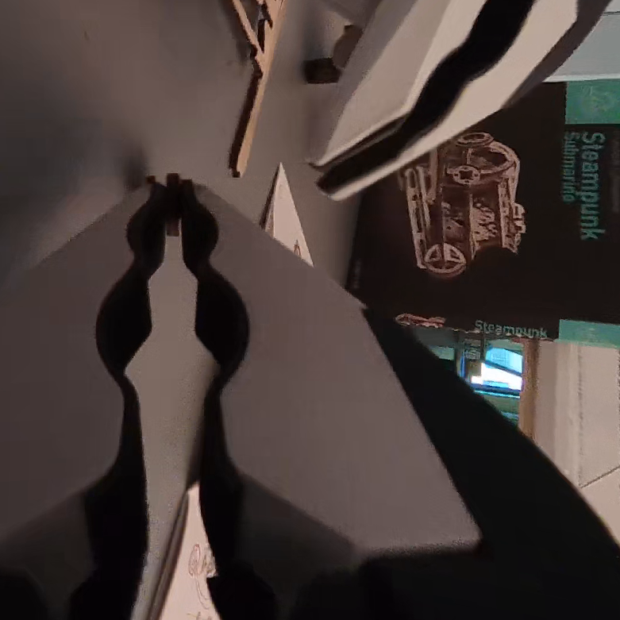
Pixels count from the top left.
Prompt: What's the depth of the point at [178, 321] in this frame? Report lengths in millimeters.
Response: 206

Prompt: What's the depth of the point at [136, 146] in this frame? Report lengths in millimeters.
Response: 167

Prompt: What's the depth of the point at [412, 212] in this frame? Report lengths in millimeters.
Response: 481

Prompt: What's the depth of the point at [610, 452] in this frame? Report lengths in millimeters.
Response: 481

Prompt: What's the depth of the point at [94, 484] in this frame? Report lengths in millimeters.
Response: 69

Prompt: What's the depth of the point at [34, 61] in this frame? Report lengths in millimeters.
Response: 121

